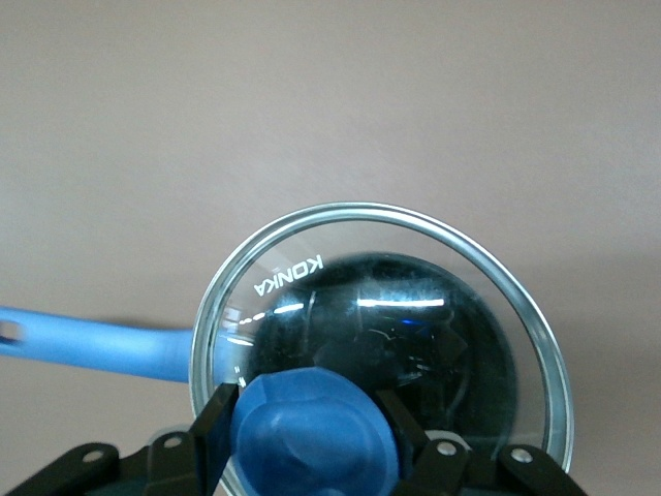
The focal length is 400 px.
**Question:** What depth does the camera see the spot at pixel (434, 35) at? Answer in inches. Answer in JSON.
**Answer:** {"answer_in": 12.6}

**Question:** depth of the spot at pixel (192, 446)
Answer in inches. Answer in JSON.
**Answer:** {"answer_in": 4.4}

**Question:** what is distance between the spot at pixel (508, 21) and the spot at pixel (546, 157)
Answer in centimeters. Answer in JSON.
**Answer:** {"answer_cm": 11.3}

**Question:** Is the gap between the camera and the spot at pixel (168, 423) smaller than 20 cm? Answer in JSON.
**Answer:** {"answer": false}

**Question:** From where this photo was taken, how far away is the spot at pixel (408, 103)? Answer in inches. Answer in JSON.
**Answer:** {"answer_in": 12.7}

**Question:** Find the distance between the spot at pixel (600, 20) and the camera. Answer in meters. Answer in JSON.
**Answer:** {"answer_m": 0.310}

